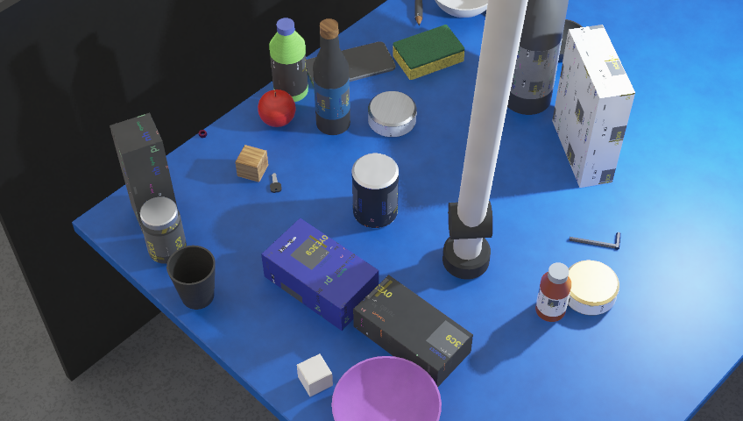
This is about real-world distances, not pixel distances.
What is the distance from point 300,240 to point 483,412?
1.266ft

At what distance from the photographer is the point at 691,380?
5.570 ft

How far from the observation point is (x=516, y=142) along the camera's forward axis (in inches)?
78.22

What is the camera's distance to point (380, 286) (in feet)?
5.71

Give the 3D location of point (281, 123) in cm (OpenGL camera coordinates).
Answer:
(-15.5, 15.1, -198.1)

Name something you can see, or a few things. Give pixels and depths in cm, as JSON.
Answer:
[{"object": "box", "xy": [142, 160], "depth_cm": 174.1}, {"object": "cup", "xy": [191, 271], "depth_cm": 178.4}]

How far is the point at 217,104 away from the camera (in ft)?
8.23

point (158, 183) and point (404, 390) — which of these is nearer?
point (404, 390)

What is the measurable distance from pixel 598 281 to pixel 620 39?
1.914ft

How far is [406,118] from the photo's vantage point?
1975mm

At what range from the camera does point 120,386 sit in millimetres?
2693

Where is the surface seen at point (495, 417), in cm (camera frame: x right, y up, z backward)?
(18.0, -30.1, -166.1)

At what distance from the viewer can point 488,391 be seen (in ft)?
5.54

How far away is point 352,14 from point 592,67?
1019mm

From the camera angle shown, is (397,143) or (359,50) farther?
(359,50)

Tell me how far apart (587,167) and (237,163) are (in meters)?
0.58

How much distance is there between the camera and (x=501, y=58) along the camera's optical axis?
1.35 m
